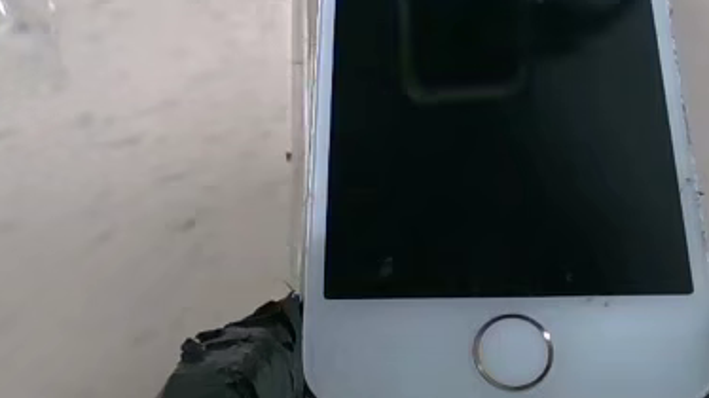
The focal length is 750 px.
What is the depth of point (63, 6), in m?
0.140
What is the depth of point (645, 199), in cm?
10.2
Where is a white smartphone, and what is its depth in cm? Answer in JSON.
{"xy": [507, 268], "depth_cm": 9.9}
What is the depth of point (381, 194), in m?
0.102
